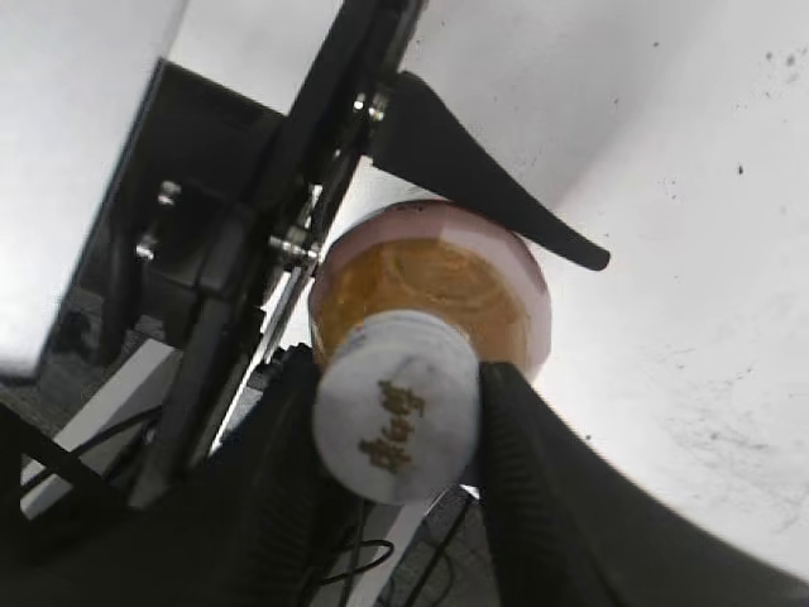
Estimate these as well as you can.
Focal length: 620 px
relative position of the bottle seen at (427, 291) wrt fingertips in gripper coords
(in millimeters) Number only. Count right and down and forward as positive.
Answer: (6, -15, 22)
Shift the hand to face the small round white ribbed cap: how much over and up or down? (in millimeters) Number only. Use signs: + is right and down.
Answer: (-1, -12)
